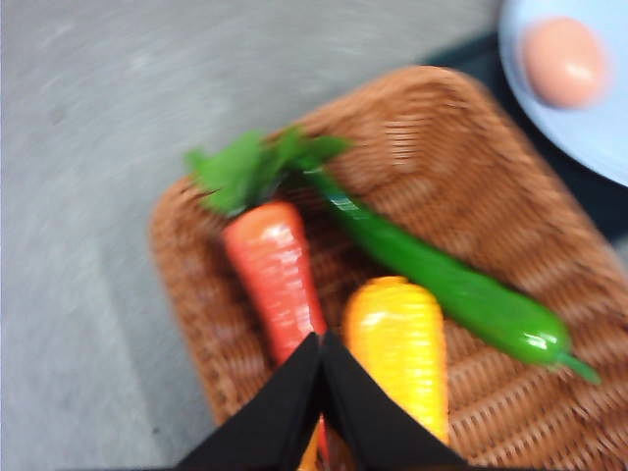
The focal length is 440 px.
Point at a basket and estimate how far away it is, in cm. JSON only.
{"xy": [439, 162], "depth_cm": 27.5}
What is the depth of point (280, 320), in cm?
22.5
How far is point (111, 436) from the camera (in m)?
0.269
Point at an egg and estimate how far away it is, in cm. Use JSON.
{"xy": [565, 64], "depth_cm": 26.6}
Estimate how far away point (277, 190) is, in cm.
23.9
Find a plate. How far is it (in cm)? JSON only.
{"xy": [592, 132], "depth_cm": 28.8}
